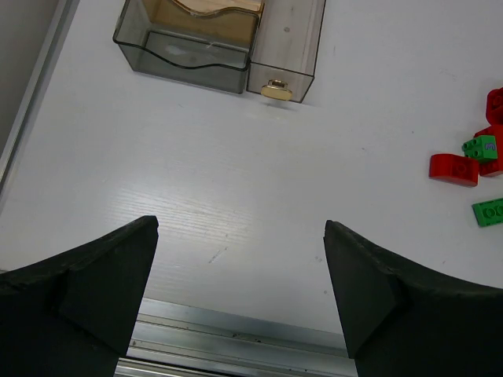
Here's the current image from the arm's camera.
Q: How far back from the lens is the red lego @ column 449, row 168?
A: 39.6 centimeters
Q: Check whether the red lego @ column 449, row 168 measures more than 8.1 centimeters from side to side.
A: Nope
